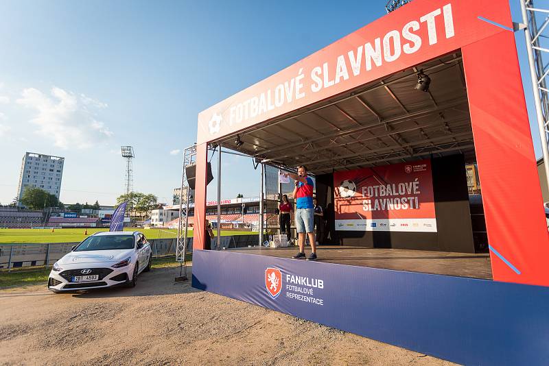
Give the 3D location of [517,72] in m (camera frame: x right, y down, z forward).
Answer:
(2.45, -1.12, 2.53)

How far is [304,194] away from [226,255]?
2.25 m

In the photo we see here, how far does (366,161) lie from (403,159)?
1.32m

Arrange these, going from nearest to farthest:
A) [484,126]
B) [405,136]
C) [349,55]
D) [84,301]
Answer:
1. [484,126]
2. [349,55]
3. [84,301]
4. [405,136]

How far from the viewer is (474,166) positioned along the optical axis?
970 centimetres

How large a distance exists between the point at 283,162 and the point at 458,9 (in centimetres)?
707

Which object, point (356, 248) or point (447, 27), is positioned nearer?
point (447, 27)

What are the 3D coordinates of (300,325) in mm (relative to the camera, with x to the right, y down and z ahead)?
(386, 2134, 3750)

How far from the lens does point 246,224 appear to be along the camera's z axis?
46.4 meters

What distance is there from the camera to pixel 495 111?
2.62 metres

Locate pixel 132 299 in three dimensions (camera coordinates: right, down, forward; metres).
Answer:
(-2.88, 2.37, 5.09)

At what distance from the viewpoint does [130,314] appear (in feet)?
13.9

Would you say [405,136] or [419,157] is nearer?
[405,136]

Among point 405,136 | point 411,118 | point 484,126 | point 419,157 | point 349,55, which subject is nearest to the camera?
point 484,126

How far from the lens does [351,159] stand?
30.7ft

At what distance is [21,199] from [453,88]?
10724cm

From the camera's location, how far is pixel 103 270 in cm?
525

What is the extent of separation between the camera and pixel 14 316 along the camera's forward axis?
4.17m

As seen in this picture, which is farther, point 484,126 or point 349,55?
point 349,55

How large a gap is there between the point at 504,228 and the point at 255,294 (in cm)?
384

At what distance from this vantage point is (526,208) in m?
2.35

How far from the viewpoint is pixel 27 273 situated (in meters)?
7.93

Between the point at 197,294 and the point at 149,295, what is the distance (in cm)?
98
